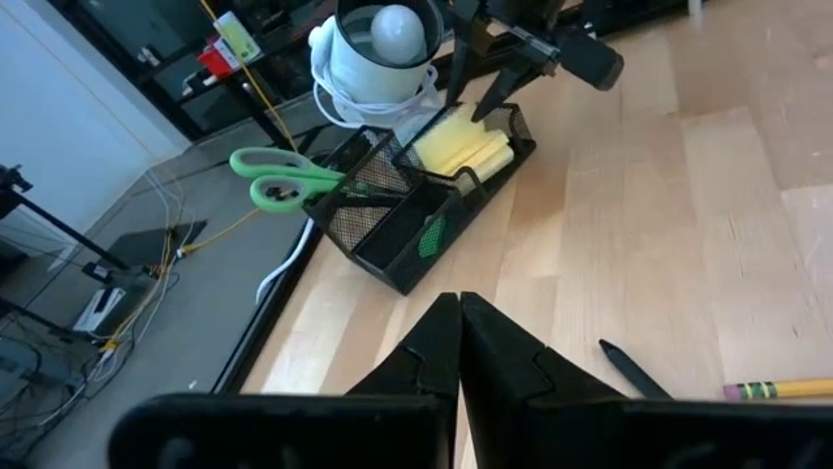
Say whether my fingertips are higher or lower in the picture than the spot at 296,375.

In the picture, the fingertips appear higher than the spot at 296,375.

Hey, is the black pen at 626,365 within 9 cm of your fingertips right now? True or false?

false

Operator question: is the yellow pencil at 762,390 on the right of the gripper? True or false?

true

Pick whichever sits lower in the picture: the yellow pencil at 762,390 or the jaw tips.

In the picture, the yellow pencil at 762,390 appears lower than the jaw tips.

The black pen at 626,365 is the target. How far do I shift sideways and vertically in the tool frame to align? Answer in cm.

Shift 11 cm right and 10 cm down.

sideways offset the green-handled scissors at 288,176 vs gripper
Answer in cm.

13 cm left, roughly.

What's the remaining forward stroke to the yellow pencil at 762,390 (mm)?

73 mm more.

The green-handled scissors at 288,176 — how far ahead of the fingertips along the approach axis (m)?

I'd say 0.27 m.

